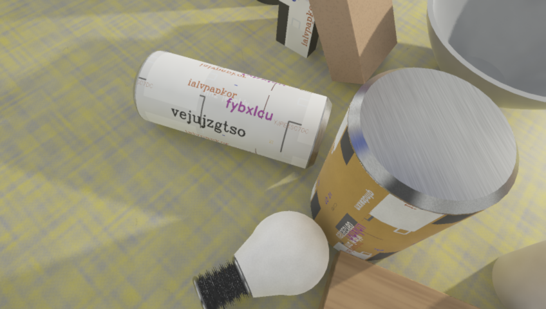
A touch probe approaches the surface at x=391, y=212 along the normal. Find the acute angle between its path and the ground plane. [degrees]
0

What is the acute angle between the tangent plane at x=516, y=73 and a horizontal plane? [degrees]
46

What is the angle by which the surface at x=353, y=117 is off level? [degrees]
45

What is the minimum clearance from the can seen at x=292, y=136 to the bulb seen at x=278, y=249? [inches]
1.4

